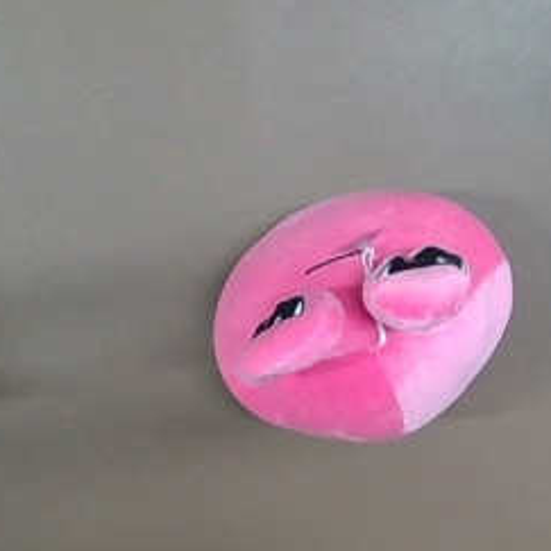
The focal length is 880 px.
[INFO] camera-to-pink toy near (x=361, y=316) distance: 460 mm
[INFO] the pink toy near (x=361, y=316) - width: 180 mm
